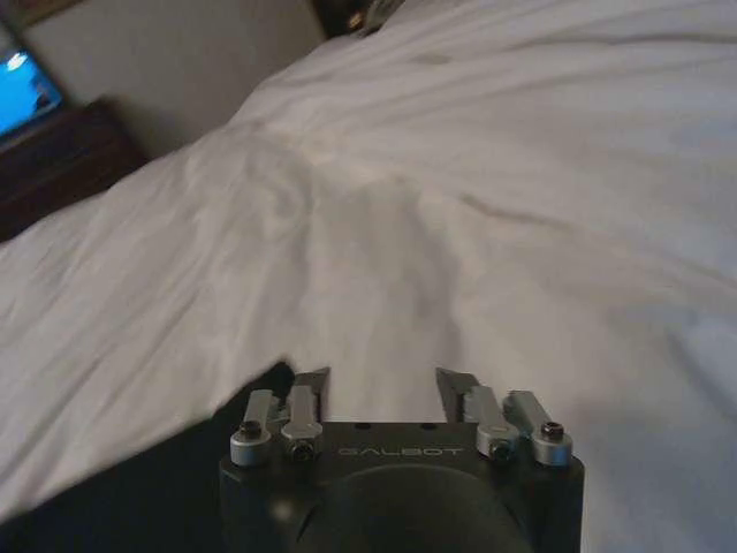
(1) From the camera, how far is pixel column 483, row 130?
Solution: The depth is 16.8in.
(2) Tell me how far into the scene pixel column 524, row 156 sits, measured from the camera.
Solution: Looks like 14.6in.
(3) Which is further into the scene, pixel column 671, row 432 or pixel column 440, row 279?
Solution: Pixel column 440, row 279, it's more distant.
